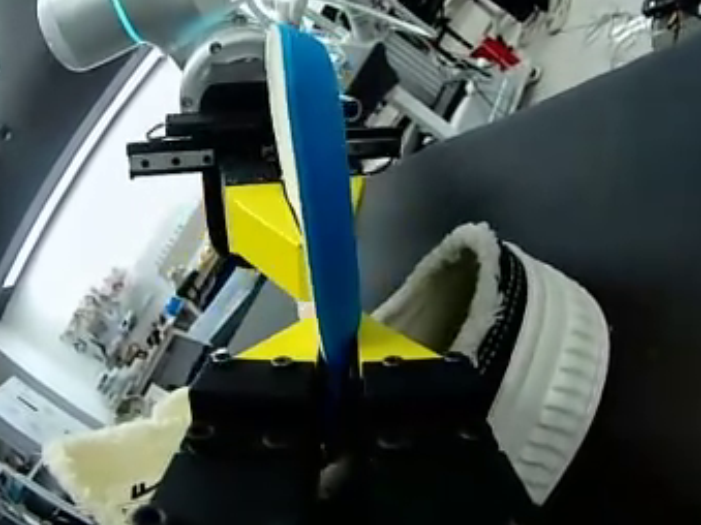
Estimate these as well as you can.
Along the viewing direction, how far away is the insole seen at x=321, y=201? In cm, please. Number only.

8.9

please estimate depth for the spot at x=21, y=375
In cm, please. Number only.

340.8

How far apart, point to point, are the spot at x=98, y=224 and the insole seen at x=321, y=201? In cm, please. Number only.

455.1

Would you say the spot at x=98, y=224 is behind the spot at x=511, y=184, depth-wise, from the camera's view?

Yes.

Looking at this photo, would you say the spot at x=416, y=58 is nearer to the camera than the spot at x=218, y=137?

No.

